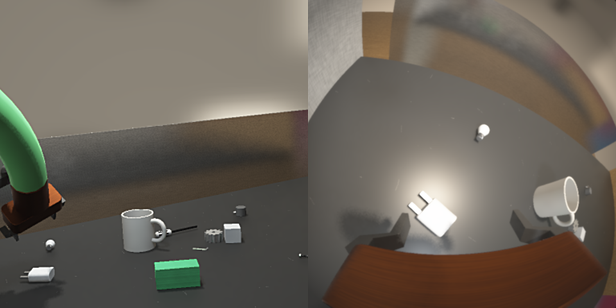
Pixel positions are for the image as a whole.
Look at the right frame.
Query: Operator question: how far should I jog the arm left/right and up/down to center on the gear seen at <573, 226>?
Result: 34.2 cm to the right, 18.3 cm down
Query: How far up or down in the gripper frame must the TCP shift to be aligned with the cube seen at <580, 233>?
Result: 20.4 cm down
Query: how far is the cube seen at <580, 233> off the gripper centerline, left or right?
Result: 36.9 cm to the right
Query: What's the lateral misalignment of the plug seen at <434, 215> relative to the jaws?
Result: 2.7 cm to the left
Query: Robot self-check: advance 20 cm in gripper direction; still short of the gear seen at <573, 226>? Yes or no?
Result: No
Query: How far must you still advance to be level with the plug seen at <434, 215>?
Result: 6.9 cm
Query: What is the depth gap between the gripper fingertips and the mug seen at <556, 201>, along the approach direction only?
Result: 9.2 cm
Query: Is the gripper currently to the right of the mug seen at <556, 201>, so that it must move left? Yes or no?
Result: No
